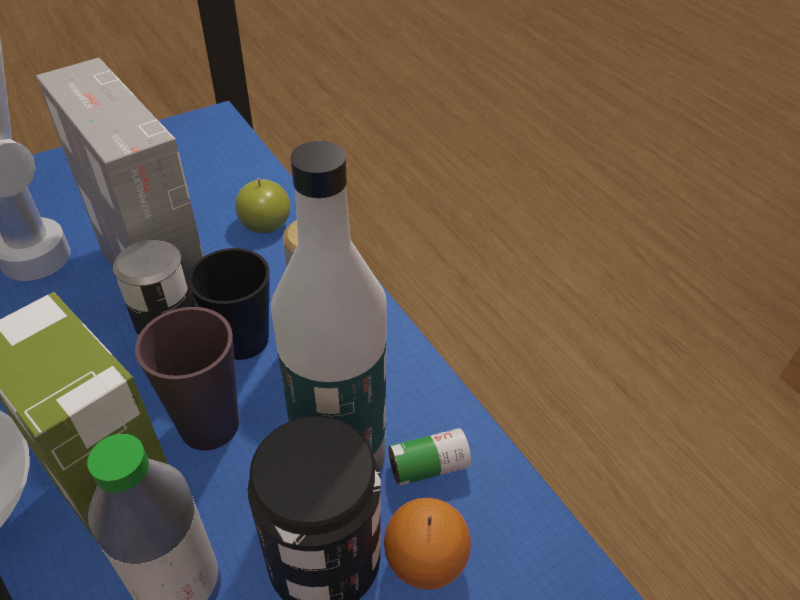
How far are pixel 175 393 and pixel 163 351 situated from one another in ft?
0.179

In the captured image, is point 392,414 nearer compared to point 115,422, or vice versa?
point 115,422

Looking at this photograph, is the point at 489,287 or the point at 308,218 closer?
the point at 308,218

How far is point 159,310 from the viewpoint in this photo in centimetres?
58.0

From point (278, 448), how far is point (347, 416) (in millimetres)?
65

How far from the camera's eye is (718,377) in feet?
5.815

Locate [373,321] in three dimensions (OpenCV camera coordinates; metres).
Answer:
(-0.017, 0.014, 0.454)

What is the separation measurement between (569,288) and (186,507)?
1.666 metres

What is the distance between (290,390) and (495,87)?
243.8cm

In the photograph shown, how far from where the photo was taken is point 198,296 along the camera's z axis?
60.8 centimetres

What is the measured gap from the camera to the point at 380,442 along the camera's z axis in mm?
562

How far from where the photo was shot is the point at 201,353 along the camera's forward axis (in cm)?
59.5

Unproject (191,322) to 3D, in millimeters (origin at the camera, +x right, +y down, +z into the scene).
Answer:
(-167, 18, 572)

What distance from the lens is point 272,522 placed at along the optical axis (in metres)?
0.429

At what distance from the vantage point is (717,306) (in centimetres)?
194.3

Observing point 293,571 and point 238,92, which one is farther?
point 238,92

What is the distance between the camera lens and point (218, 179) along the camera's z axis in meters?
0.867

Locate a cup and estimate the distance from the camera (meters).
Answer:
(234,283), 0.673 meters
